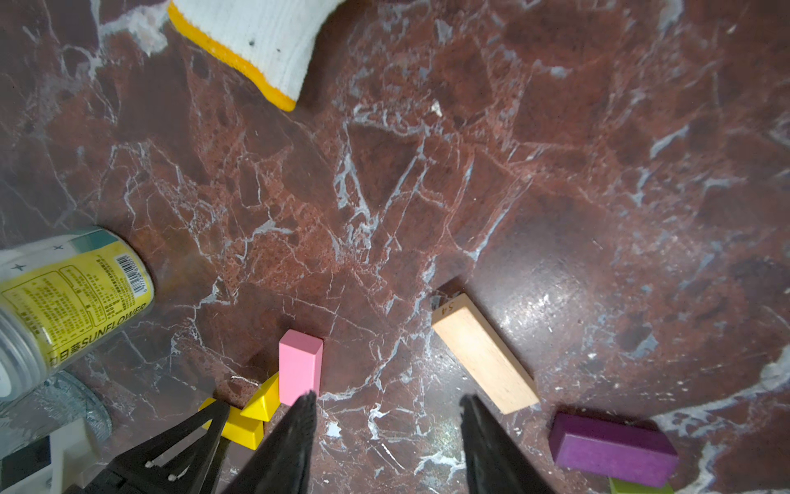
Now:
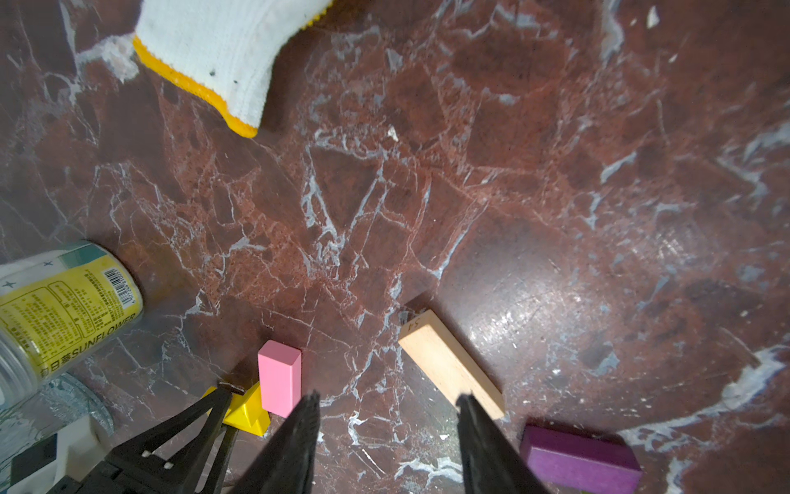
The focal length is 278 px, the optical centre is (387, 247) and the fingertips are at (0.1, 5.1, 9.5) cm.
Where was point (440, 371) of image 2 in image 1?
[474, 356]
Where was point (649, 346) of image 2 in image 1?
[689, 327]
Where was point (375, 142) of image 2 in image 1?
[417, 117]
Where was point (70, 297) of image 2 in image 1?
[82, 282]
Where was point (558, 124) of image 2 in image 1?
[610, 97]
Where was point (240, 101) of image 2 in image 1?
[282, 71]
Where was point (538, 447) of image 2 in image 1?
[572, 434]
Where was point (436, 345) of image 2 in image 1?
[472, 328]
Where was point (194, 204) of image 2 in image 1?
[218, 185]
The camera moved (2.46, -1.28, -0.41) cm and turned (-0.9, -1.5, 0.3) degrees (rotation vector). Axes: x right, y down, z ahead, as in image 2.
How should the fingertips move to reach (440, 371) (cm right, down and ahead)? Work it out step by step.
Match in image 1: (474, 356)
Lens distortion: small
Corrected for the turn = (474, 356) rotated by (0.9, 1.5, -0.3) degrees = (482, 351)
Disparity in x = 482 - 440 = 42 px
Pixels from centre = 482 - 387 = 95 px
Depth = (focal length * move right - pixels from centre * move ahead) / disparity = (278 * 2.46 - 95 * (-0.41)) / 42 = (683.88 - (-38.95)) / 42 = 722.83 / 42 = 17.2 cm
Right of the camera ≈ 3.3 cm
Down from the camera ≈ 7.2 cm
Offset = (right, down, depth) - fingertips = (3.3, 7.2, 17.2) - (0.1, 5.1, 9.5) = (3.2, 2.1, 7.7) cm
Between the fingers? no
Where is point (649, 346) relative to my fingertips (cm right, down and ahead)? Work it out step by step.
Match in image 1: (689, 327)
Lens distortion: small
Corrected for the turn = (689, 327) rotated by (0.9, 1.5, -0.3) degrees = (704, 323)
Disparity in x = 704 - 649 = 55 px
Pixels from centre = 704 - 387 = 317 px
Depth = (focal length * move right - pixels from centre * move ahead) / disparity = (278 * 2.46 - 317 * (-0.41)) / 55 = (683.88 - (-129.97)) / 55 = 813.85 / 55 = 14.8 cm
Right of the camera ≈ 14.1 cm
Down from the camera ≈ 5.0 cm
Offset = (right, down, depth) - fingertips = (14.1, 5.0, 14.8) - (0.1, 5.1, 9.5) = (14.0, -0.1, 5.3) cm
Between the fingers? no
